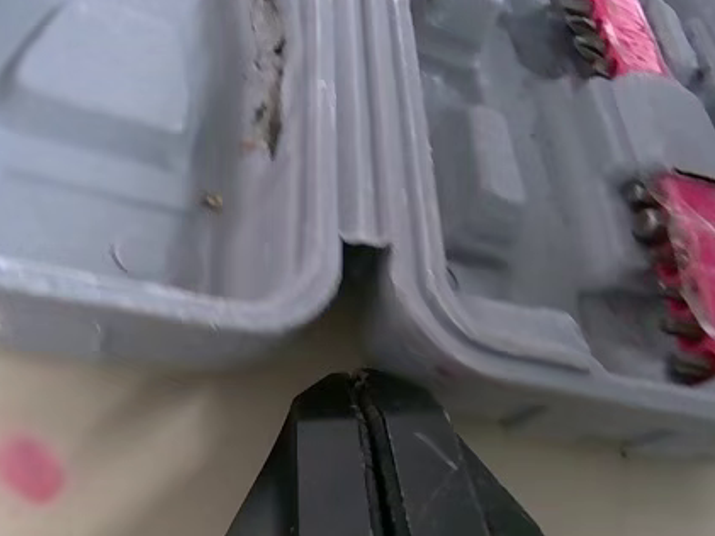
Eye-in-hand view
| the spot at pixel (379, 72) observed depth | 10.8 centimetres |
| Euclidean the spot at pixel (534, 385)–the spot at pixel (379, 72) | 5.3 centimetres |
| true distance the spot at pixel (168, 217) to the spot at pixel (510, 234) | 6.1 centimetres |
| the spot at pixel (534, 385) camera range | 8.6 centimetres |
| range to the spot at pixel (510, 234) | 12.7 centimetres |
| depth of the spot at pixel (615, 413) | 9.4 centimetres |
